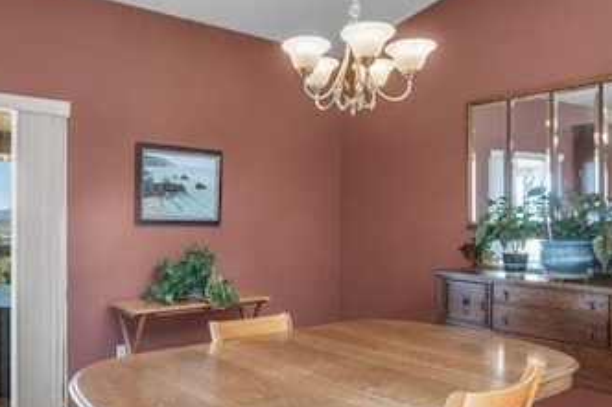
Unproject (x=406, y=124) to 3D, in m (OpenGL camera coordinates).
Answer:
(0.74, 0.60, -4.68)

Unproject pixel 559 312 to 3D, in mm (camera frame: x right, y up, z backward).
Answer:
(1308, -583, -3302)

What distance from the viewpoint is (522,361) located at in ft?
7.52

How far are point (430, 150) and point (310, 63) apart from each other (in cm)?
228

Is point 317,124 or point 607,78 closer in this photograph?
point 607,78

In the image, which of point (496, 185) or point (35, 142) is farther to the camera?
point (496, 185)

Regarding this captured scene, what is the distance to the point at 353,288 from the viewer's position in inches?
197

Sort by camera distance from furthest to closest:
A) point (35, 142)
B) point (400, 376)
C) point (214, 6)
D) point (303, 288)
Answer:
point (303, 288) → point (214, 6) → point (35, 142) → point (400, 376)

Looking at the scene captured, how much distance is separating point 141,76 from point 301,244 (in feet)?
6.24

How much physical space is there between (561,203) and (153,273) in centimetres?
257

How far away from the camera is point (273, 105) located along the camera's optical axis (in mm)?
4699

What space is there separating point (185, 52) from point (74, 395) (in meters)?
2.96

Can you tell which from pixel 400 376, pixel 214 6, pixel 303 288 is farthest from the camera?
pixel 303 288

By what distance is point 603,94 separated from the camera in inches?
146

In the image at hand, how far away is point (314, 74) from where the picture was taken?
2.55 meters

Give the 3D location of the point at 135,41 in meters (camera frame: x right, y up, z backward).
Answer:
(-1.16, 1.10, -3.83)

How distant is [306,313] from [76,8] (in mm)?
2935

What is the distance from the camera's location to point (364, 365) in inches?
85.0

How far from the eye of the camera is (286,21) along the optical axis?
4.40 meters

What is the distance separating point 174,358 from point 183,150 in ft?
7.27

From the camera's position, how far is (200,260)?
3.91 metres

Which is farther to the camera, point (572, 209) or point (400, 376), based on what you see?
point (572, 209)

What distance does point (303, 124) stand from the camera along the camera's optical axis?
16.1 ft
